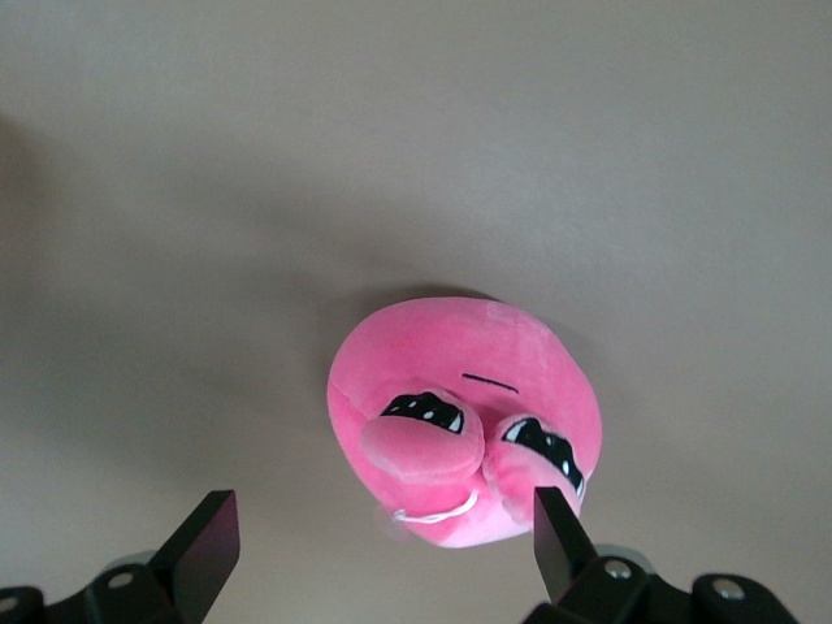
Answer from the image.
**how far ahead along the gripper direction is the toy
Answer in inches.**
3.3

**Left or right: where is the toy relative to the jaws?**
right

